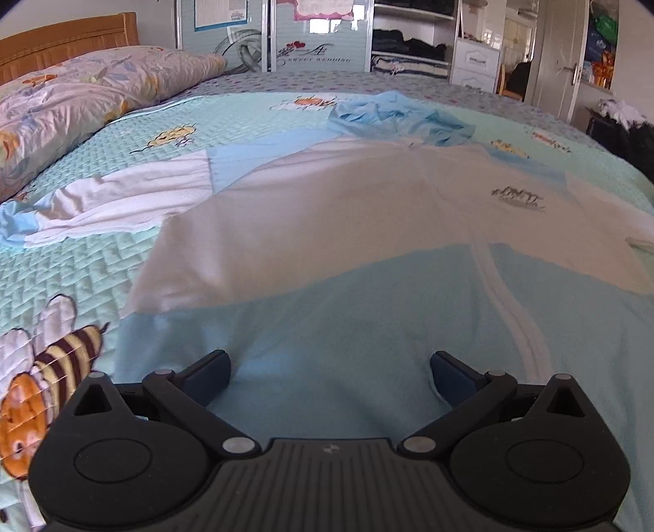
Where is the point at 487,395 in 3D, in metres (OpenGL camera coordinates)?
(0.047, -0.037, -0.076)

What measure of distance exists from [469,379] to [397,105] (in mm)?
563

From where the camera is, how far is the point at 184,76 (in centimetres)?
91.6

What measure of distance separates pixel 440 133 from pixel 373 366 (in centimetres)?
40.7

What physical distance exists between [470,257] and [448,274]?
0.029 meters

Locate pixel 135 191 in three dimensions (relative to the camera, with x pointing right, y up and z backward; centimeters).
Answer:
(-21.7, 8.8, -29.6)

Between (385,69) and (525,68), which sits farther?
(525,68)

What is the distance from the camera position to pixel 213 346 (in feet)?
0.467

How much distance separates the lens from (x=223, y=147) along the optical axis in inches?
14.64

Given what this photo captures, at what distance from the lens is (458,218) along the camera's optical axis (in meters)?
0.234

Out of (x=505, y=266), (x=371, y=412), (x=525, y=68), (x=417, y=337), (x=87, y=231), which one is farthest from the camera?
(x=525, y=68)

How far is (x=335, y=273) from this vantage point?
18.2cm

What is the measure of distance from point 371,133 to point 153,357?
377 millimetres

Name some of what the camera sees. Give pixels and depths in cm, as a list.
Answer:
- bed (244, 116): 51.4 cm

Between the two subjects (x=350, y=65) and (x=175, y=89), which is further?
(x=350, y=65)

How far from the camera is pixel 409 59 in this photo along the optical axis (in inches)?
75.97

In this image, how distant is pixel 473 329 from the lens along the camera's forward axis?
0.149 meters

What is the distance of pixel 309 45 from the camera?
1845mm
